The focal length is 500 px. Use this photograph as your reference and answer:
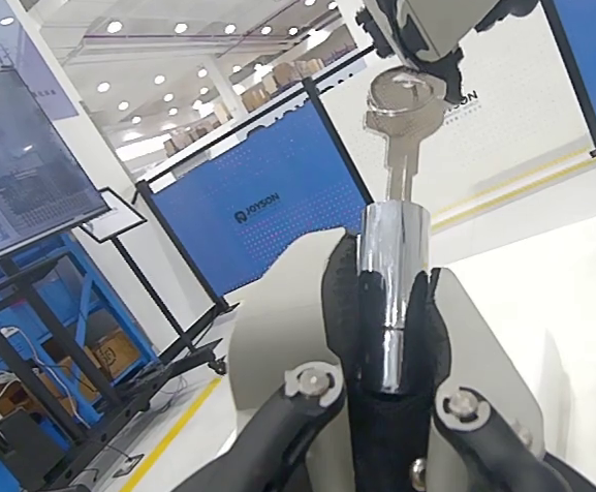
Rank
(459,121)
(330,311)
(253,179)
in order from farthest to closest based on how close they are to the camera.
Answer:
(253,179)
(459,121)
(330,311)

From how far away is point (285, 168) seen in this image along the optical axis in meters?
3.499

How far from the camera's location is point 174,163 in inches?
156.40

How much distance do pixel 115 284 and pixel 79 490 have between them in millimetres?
1688

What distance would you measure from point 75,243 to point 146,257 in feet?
1.939

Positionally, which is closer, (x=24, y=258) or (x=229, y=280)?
(x=24, y=258)

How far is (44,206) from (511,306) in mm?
2574

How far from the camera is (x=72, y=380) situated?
115.14 inches

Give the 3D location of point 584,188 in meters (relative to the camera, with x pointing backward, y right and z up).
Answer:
(-2.320, 1.442, 0.302)

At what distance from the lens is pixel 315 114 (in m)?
3.270

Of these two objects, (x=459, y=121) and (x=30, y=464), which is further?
(x=459, y=121)

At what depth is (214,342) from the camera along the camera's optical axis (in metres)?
3.207

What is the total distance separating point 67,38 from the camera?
5182mm

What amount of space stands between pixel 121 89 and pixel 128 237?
9.009 ft

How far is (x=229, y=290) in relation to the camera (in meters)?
4.085

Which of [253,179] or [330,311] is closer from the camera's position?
[330,311]

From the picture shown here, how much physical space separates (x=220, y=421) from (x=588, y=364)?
2.087 m

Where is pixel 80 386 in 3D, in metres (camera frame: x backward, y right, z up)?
(-2.944, -1.210, -0.785)

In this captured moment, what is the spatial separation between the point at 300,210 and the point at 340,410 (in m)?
3.498

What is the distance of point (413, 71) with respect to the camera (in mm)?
151

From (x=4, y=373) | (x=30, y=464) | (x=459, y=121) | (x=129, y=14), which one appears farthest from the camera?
(x=129, y=14)

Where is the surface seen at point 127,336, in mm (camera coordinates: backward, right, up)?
(-3404, -1094, -590)

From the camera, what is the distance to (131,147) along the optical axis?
510.8 cm
